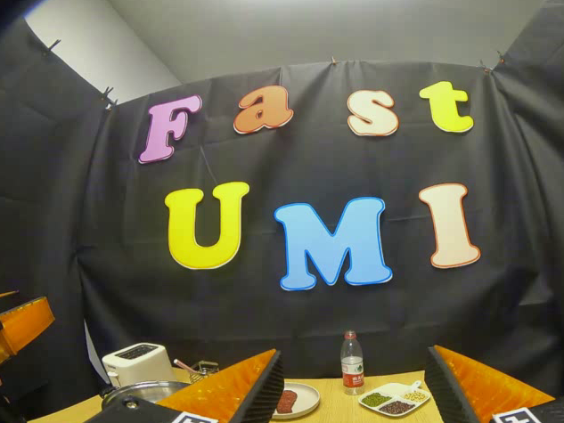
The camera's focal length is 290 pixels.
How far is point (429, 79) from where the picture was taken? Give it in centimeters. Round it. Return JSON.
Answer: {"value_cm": 97}
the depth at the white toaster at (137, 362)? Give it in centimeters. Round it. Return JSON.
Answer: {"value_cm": 59}
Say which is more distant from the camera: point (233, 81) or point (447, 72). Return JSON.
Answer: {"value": "point (233, 81)"}
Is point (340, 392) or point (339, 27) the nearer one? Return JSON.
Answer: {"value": "point (340, 392)"}
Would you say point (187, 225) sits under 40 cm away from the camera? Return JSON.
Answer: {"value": false}
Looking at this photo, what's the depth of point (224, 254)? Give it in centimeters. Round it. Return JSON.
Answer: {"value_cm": 95}
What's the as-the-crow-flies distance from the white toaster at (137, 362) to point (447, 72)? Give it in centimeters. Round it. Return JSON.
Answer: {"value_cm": 163}
